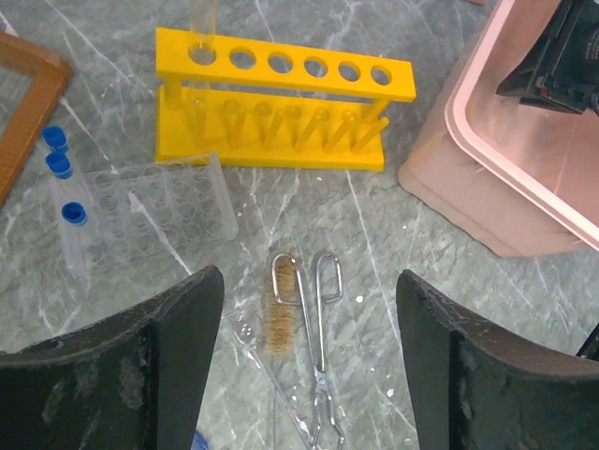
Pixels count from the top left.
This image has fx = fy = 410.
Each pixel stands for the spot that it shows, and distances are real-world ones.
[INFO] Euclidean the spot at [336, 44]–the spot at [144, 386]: 474 millimeters
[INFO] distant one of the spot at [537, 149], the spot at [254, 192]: the spot at [537, 149]
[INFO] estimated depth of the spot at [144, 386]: 86 millimeters
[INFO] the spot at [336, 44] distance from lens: 482 millimeters
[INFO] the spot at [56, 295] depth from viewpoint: 336 millimeters
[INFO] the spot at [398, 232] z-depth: 437 millimeters
